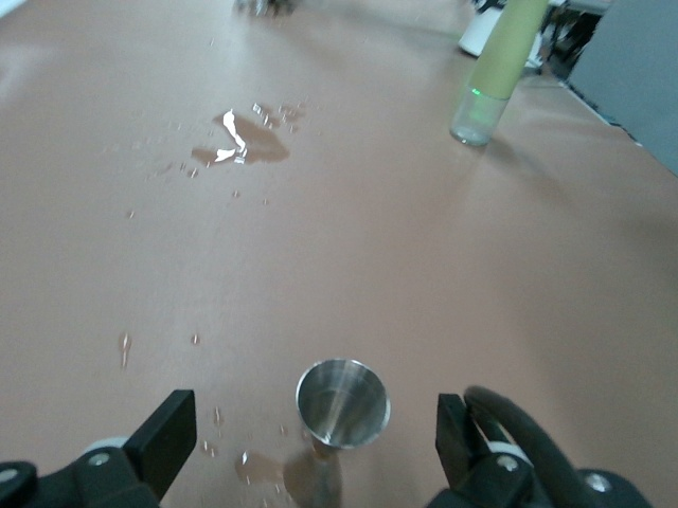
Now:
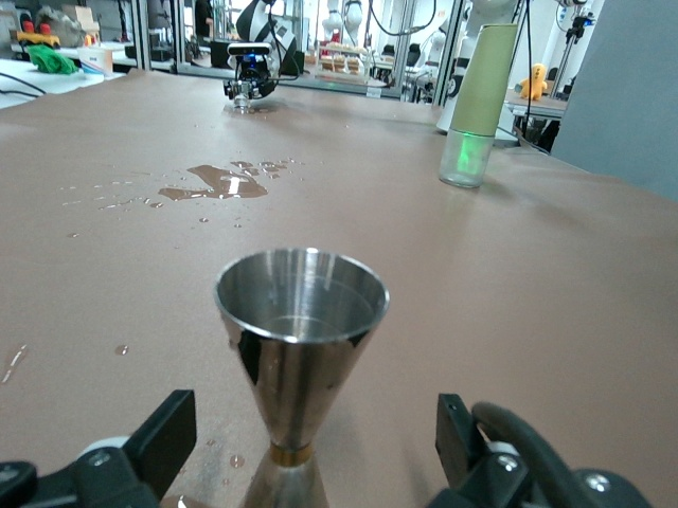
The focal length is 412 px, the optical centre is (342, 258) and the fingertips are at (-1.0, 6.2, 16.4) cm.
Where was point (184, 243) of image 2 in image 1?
[223, 225]
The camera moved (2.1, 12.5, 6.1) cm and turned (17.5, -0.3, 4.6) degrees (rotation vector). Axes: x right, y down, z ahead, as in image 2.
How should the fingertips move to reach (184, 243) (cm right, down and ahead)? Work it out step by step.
Same point in image 1: (223, 225)
Lens distortion: small
Corrected for the turn = (223, 225) rotated by (-17.5, 0.3, -4.6) degrees = (225, 362)
Disparity in y = 362 - 243 = 119 px
Pixels from centre = 362 - 258 = 104 px
Depth = (focal length * move down - pixels from centre * move ahead) / disparity = (412 * 12.5 - 104 * 6.1) / 119 = (5150 - 634.4) / 119 = 4515.6 / 119 = 37.9 cm
Right of the camera = (x - centre x) * depth / focal length = (184 - 342) * 37.9 / 412 = -14.5 cm
Down from the camera = (y - centre y) * depth / focal length = (243 - 258) * 37.9 / 412 = -1.4 cm
From the fingertips = (right, down, depth) - fingertips = (-14.5, -1.4, 37.9) - (-1.0, 6.2, 16.4) = (-13.5, -7.6, 21.5) cm
Would closing now pinch that exact spot? no
